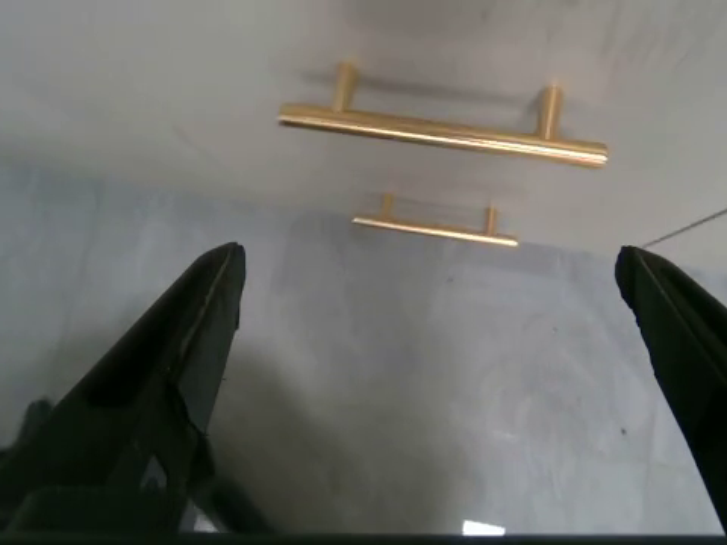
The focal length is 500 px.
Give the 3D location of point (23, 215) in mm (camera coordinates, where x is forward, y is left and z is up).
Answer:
(725, 475, 80)

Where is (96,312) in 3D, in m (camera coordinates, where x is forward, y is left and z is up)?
(0.686, 0.356, -0.054)

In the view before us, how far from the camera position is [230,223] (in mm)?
672

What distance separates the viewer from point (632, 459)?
0.555 meters

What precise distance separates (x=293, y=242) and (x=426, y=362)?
230mm

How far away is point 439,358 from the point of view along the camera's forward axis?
23.74 inches

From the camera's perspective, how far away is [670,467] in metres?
0.547

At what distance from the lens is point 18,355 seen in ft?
2.283

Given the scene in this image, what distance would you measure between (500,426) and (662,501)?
0.201 m

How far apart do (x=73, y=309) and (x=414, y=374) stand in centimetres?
46.7

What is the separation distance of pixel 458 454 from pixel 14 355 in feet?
1.980

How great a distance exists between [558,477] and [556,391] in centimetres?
10.0

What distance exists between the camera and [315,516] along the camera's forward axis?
23.76 inches

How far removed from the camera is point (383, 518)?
594 mm

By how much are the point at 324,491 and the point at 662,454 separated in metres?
0.403

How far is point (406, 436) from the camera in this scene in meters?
0.599

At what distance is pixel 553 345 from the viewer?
0.584 m

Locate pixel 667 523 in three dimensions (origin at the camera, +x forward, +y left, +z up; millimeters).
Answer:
(540, -349, -288)
